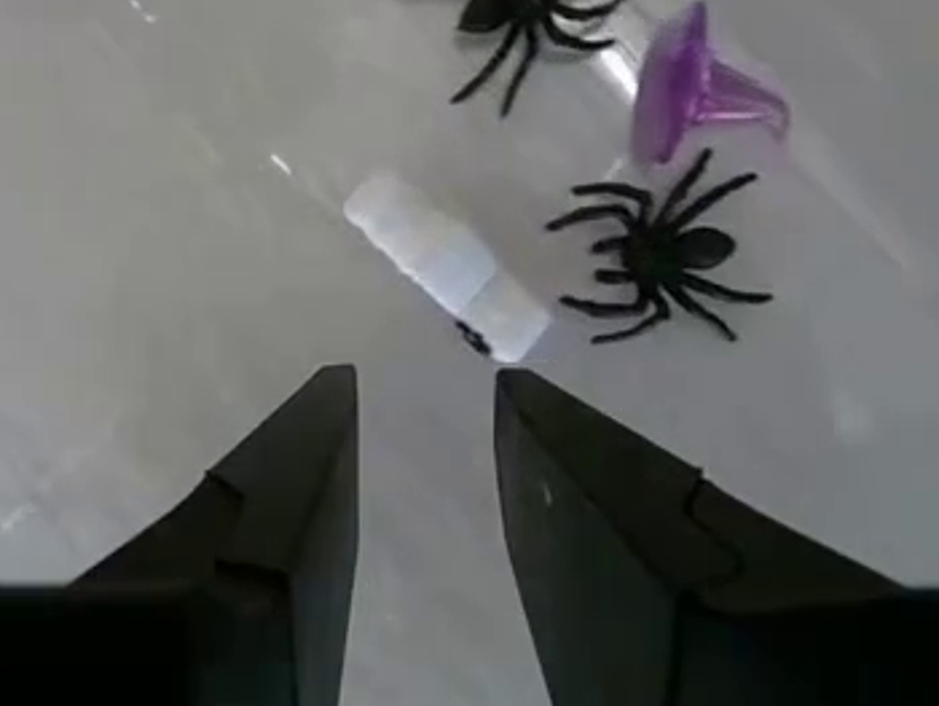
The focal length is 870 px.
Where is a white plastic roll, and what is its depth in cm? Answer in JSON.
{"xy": [444, 264], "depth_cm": 13.7}
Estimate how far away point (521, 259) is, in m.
0.14
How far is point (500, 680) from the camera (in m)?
0.14
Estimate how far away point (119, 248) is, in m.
0.14
